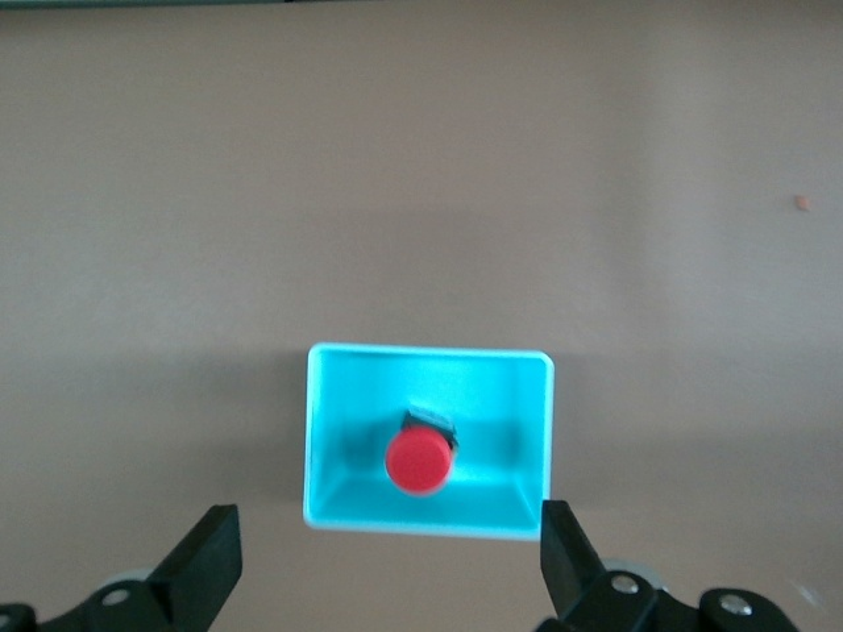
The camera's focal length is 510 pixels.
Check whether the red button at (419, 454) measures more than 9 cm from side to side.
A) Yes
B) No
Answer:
B
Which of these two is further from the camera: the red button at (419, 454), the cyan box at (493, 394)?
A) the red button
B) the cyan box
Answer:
B
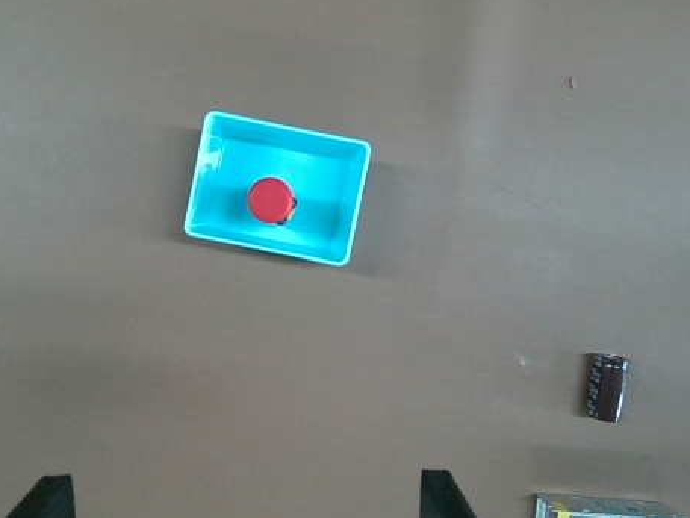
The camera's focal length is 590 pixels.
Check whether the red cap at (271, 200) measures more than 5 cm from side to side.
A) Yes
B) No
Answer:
B
